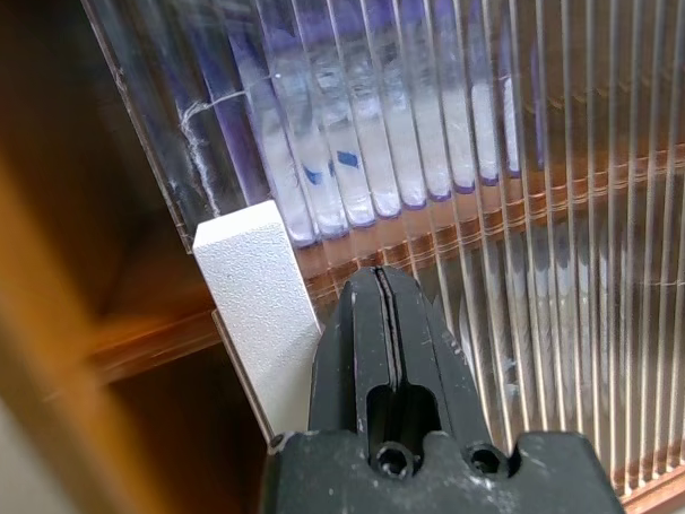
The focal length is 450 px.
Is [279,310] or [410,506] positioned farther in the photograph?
[279,310]

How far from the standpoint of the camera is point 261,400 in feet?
0.364

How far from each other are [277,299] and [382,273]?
25 millimetres

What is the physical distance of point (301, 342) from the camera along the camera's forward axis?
0.336ft

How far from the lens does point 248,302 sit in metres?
0.100

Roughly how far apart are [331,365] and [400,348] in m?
0.016

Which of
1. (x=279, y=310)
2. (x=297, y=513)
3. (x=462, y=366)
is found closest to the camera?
(x=297, y=513)

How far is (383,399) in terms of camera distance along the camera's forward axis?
0.252 feet

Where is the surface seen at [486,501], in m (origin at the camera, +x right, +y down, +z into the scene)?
(0.018, 0.030, 0.054)

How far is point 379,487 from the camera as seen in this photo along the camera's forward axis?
53 mm

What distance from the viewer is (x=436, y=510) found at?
5.4 cm

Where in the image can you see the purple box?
[360,136]

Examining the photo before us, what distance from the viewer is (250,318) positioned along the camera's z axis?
0.328ft

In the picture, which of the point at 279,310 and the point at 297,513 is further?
the point at 279,310

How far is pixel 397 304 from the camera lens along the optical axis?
0.275 feet

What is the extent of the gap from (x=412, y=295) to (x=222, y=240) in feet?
0.144

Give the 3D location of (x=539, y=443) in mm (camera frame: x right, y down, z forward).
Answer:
(27, 26, 60)

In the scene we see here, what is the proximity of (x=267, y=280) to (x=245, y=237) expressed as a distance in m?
0.011
